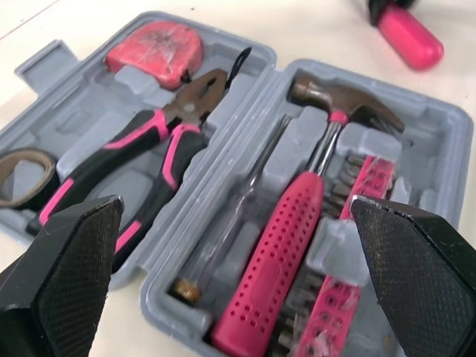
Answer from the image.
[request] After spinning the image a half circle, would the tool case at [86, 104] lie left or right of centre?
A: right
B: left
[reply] A
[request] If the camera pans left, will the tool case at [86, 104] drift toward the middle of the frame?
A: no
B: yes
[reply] B
